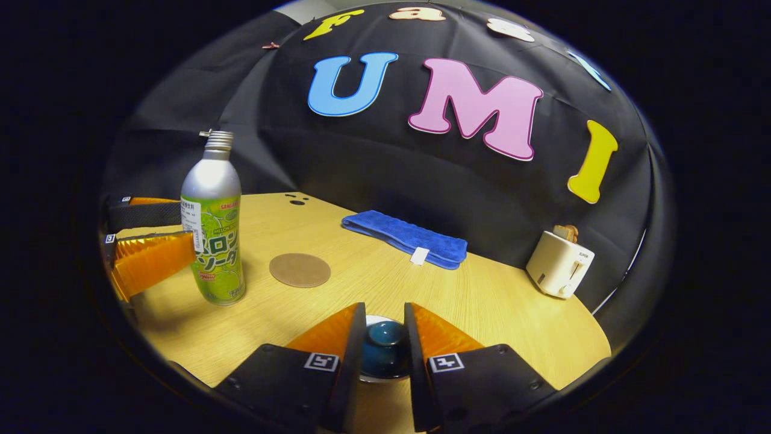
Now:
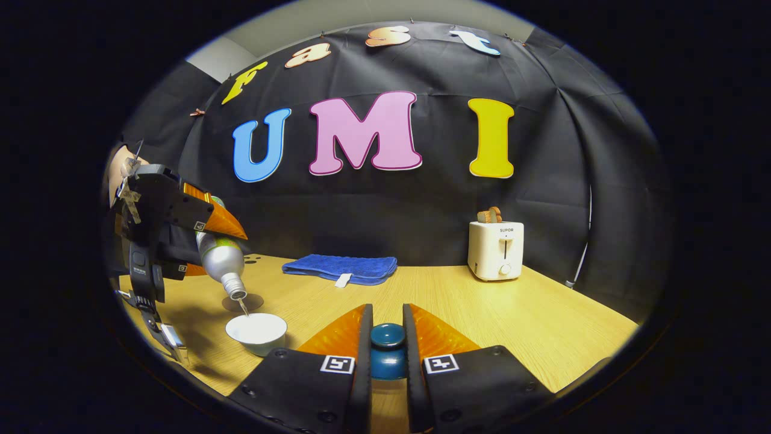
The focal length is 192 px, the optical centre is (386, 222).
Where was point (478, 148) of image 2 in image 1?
[581, 167]
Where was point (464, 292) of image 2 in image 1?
[527, 300]
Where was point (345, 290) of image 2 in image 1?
[421, 269]
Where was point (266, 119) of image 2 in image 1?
[363, 58]
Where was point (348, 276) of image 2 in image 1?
[425, 252]
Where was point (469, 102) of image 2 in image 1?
[588, 122]
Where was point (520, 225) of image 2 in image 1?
[592, 255]
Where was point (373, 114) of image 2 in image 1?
[497, 91]
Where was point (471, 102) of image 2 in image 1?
[589, 122]
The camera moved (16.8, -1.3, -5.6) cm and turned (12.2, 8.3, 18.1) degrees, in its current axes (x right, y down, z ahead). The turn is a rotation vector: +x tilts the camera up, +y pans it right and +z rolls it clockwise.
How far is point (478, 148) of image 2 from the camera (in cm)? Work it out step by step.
Same point in image 1: (581, 167)
Lens distortion: too large to triangulate
Depth ≈ 51.6 cm
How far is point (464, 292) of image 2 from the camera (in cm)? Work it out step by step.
Same point in image 1: (527, 300)
Lens distortion: too large to triangulate
Depth ≈ 38.7 cm
